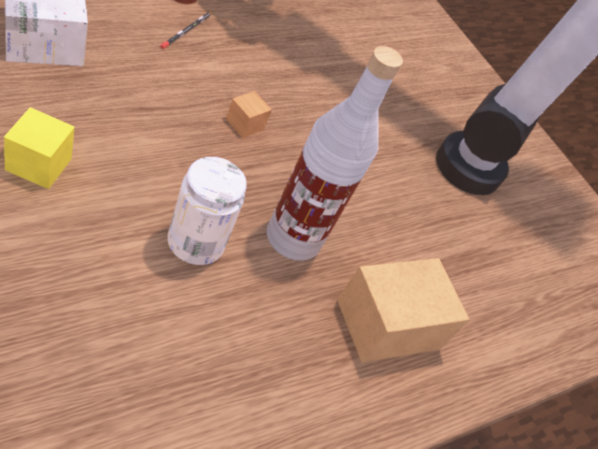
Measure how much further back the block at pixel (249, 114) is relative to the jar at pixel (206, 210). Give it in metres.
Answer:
Approx. 0.210 metres
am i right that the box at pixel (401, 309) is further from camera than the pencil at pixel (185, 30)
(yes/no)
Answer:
No
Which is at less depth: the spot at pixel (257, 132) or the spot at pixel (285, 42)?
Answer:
The spot at pixel (257, 132)
